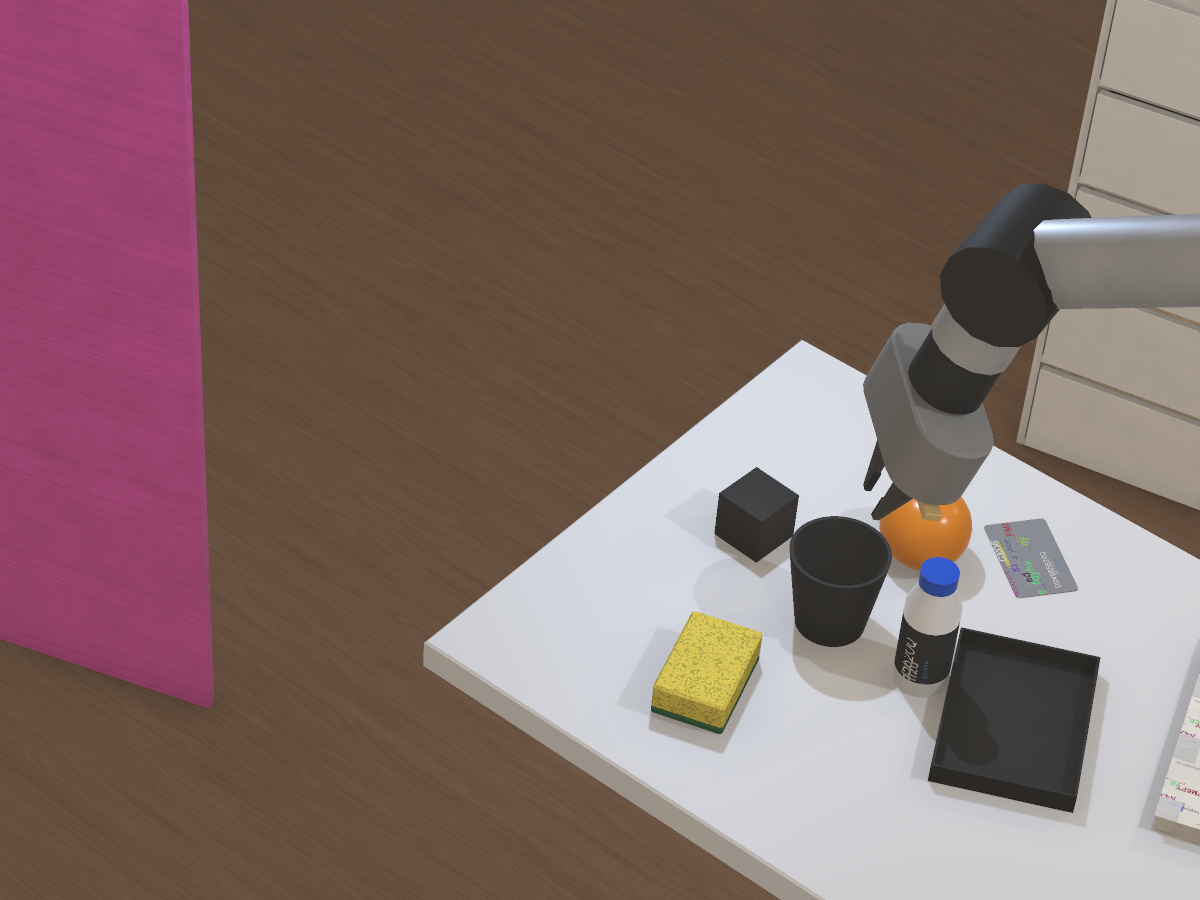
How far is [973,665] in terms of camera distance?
240.4cm

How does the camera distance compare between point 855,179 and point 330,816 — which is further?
point 855,179

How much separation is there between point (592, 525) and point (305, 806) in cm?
105.0

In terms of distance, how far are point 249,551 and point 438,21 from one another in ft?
3.846

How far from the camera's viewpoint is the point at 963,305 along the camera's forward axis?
1870 mm

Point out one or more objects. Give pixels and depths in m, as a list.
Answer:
- cup (836, 578): 2.441 m
- cube (756, 514): 2.454 m

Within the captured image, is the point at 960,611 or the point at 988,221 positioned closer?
the point at 988,221

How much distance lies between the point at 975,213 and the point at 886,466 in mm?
2425

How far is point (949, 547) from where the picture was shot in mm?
2444

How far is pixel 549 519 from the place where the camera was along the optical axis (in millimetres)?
3808

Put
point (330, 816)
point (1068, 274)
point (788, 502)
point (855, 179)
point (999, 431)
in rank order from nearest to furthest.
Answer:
point (1068, 274), point (788, 502), point (330, 816), point (999, 431), point (855, 179)

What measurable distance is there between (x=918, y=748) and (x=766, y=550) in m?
0.232

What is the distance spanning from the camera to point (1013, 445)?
3963 millimetres

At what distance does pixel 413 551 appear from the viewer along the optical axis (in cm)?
375.1

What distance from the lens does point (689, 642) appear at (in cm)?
236.6

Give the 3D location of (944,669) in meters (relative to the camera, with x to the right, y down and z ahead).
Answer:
(0.268, 0.171, 2.365)

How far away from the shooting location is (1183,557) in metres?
2.514

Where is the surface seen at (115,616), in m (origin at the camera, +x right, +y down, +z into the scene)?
(-0.556, 0.191, 3.491)
